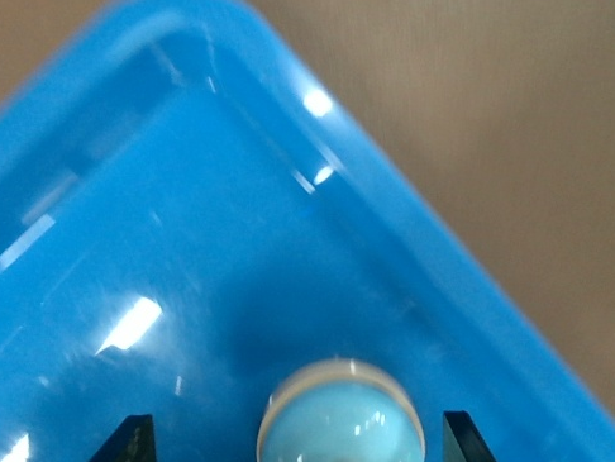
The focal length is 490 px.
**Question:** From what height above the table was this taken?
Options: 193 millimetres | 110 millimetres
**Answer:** 193 millimetres

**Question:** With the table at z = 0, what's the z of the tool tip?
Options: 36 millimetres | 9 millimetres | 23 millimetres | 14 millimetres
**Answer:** 36 millimetres

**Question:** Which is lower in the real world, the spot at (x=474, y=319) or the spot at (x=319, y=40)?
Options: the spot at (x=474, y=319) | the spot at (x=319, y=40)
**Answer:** the spot at (x=319, y=40)

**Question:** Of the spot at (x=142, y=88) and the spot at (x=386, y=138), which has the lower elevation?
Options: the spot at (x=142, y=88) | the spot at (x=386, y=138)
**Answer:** the spot at (x=386, y=138)

